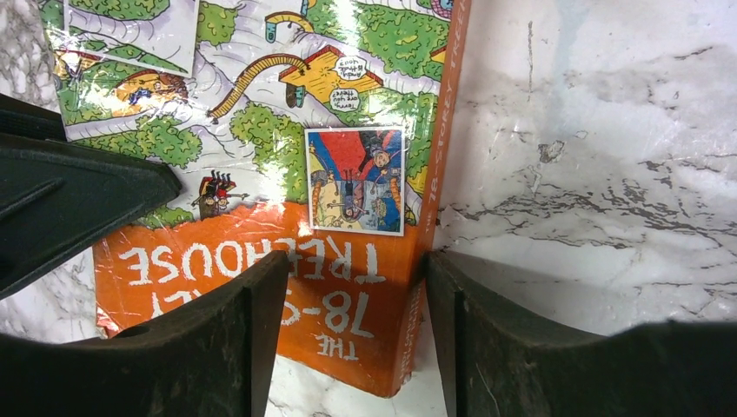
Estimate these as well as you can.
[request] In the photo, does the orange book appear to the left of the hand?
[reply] yep
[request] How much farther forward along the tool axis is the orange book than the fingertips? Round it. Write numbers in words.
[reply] three centimetres
